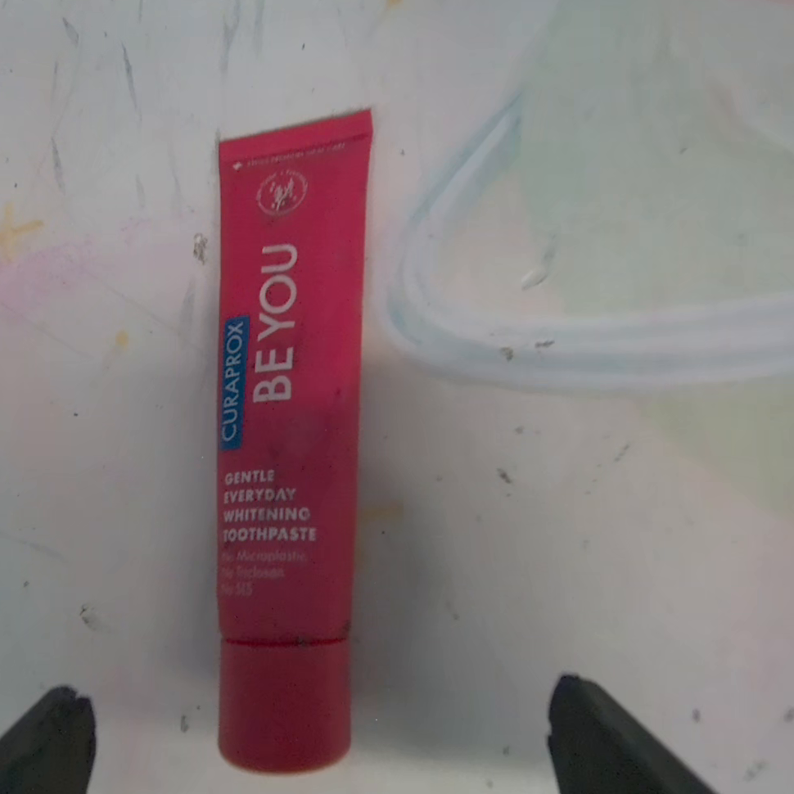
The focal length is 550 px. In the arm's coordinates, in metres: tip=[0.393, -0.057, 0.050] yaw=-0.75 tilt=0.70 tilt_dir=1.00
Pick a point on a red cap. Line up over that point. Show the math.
Red cap: pixel (281, 683)
Where the gripper would land: (340, 652)
Gap right in the image ~ -0.012 m
Gap up in the image ~ -0.005 m
Image right, in the arm's axes = (cos(yaw), sin(yaw)) = (cos(-0.75), sin(-0.75)) = (0.732, -0.682)
Image up, in the arm's axes = (-sin(yaw), cos(yaw)) = (0.682, 0.732)
Move = gap right * image right + gap up * image up = -0.012 * (0.732, -0.682) + (-0.005) * (0.682, 0.732) = (-0.012, 0.005) m
Target = tip + move = (0.393, -0.057) + (-0.012, 0.005) = (0.381, -0.052) m
Distance to move = sqrt((-0.012)**2 + 0.005**2) = 0.013 m
Lined up already (within 0.02 m)? 0.013 < 0.02, so yes
